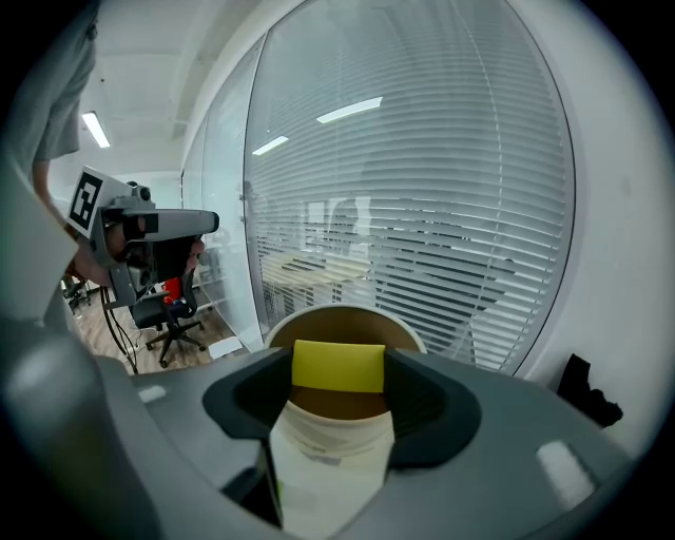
As the crow flies, the yellow block at pixel (339, 365) to the container at pixel (316, 320) is 14.7 cm.
Depth-wise, the container at pixel (316, 320) exceeds the yellow block at pixel (339, 365) by 14.2 cm.
The estimated depth of the point at (440, 297) from the camera is 32.6 cm.
Between the point at (264, 127) and the point at (454, 215), the nearer to the camera turns out to be the point at (454, 215).
The straight-line distance between the point at (440, 297) and the point at (218, 342) is 168.6 cm.
A straight line from the point at (406, 374) to the point at (454, 215) would be 33.5 cm long.
The range from the camera to the point at (218, 342) is 116.9 cm.
